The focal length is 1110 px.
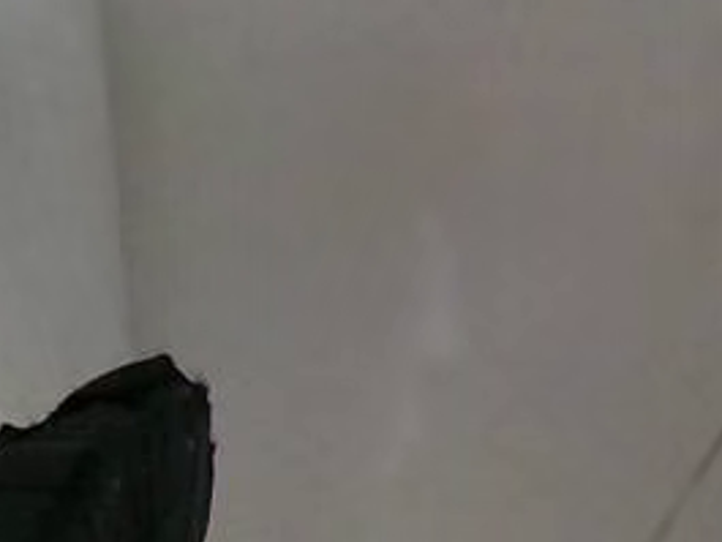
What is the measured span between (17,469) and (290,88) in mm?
109

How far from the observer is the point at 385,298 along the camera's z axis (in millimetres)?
203

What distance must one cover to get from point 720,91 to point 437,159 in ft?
0.196

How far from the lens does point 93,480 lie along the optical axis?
0.080 metres

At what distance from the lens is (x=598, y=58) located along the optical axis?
19.6cm

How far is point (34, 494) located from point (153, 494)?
0.044 ft

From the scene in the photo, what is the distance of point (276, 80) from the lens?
0.585 ft

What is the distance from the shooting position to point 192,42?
0.559 ft

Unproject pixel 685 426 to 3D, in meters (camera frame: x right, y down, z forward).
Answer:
(0.073, 0.035, 0.243)

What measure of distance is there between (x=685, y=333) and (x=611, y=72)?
64mm

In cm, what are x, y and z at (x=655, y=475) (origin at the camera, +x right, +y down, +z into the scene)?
(6.8, 4.7, 24.7)

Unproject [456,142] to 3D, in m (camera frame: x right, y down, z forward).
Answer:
(0.017, -0.022, 0.194)

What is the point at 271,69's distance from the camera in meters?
0.177

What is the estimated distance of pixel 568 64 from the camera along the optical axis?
19.4cm

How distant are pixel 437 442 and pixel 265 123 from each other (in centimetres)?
7.7

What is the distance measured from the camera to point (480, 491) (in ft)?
0.758

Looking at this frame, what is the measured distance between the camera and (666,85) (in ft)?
0.667
